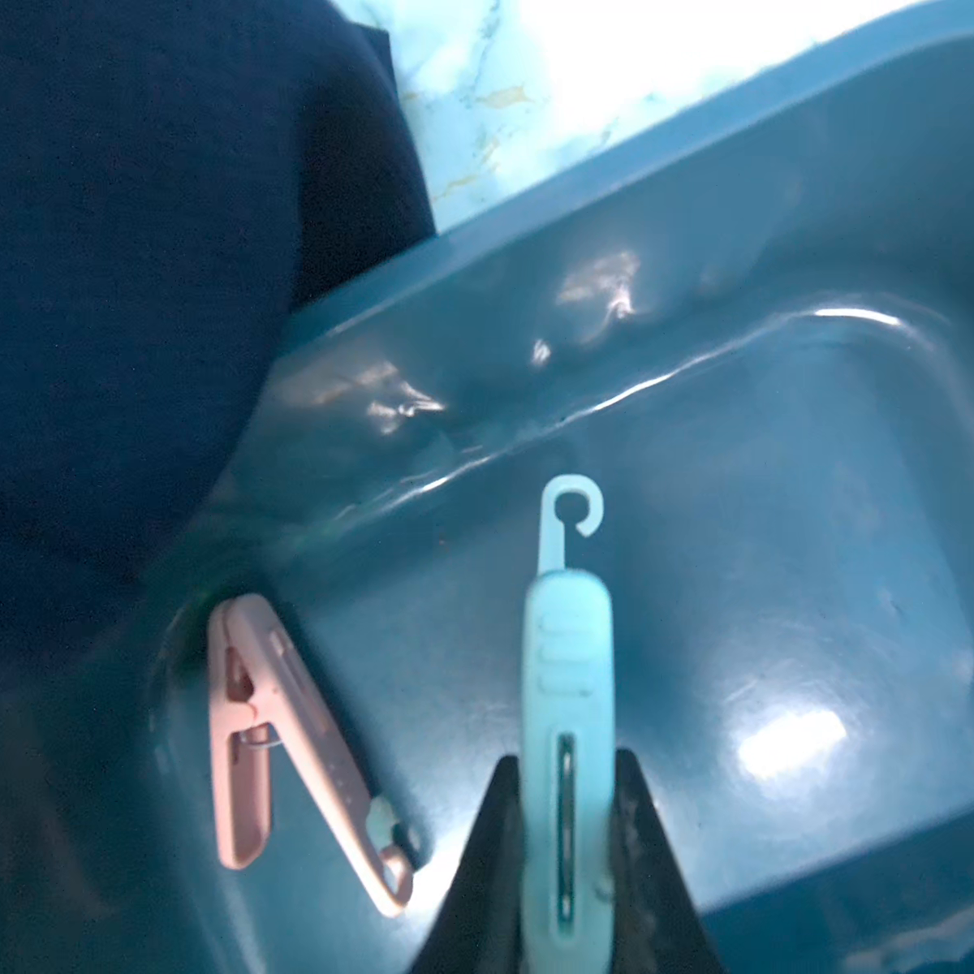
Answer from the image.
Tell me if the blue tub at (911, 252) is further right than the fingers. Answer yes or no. yes
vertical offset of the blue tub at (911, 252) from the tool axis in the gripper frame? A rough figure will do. up 3 inches
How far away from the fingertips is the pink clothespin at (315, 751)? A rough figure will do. 2 inches
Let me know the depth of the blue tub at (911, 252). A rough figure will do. 4 inches
